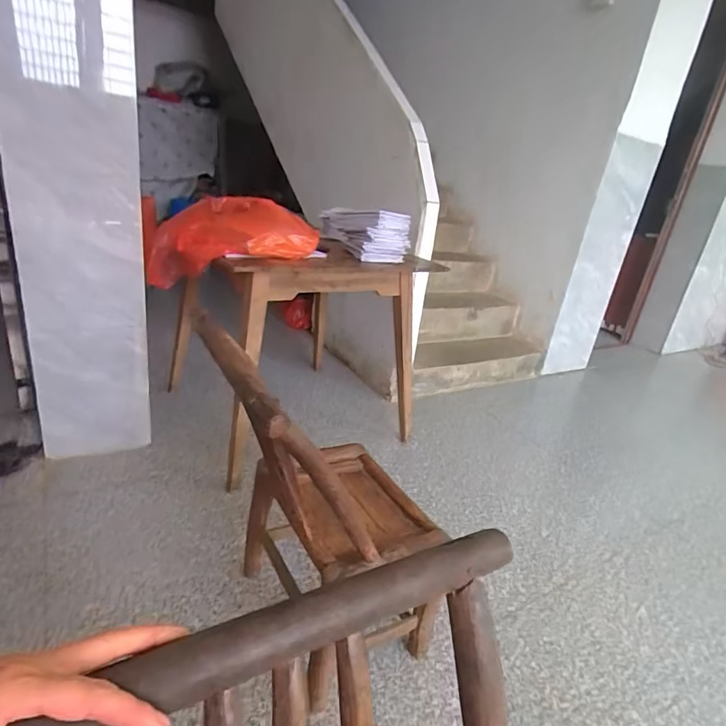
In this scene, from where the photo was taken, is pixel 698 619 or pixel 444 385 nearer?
pixel 698 619

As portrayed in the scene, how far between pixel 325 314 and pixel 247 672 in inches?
74.34

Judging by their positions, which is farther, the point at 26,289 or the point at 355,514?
the point at 26,289

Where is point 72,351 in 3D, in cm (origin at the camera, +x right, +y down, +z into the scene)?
(-75.0, -3.0, 120.3)

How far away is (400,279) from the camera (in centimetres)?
134.0

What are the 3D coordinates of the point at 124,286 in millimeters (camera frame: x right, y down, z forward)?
(-618, -198, 1210)

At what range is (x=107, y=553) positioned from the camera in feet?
3.350

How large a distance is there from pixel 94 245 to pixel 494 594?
1256mm

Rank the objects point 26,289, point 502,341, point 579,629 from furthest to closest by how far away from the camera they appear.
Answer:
point 502,341, point 26,289, point 579,629

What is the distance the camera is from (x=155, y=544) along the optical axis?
1.049 m

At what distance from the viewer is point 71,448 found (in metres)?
1.303

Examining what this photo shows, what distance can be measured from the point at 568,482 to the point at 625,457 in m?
0.404

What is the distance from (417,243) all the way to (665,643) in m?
1.370

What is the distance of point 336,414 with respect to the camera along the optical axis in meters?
1.737

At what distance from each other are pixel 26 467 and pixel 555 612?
4.480ft

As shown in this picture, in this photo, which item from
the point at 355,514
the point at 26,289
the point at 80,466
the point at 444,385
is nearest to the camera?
the point at 355,514

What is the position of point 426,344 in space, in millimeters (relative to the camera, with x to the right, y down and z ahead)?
(294, -85, 2154)

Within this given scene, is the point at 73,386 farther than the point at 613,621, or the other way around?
the point at 73,386

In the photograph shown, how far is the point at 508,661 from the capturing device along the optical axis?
0.930m

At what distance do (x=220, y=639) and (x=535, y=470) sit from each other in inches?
57.13

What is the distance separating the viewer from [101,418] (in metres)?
1.276

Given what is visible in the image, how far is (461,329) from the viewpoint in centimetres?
227.4

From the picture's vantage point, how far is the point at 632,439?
1961 mm
